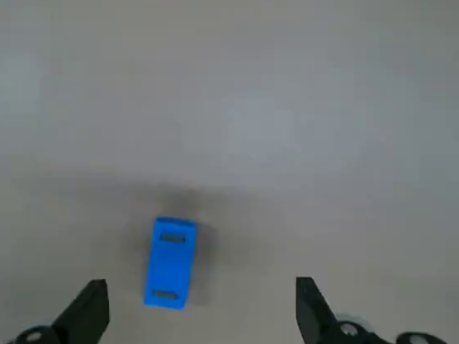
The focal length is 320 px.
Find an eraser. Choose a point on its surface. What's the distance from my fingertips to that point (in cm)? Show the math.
Where the fingertips would meet: pixel (204, 280), depth ≈ 15.6 cm
Eraser: pixel (170, 261), depth ≈ 39.5 cm
Forward = object depth - fingertip depth = 39.5 - 15.6 = 23.9 cm
Right of the fingertips ≈ -5.6 cm
Down from the fingertips ≈ 6.1 cm
Total distance = √(forward² + right² + down²) = √(23.9² + (-5.6)² + 6.1²) = 25.3 cm
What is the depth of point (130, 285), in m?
0.428
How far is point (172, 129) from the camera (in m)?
0.420
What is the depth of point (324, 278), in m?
0.423
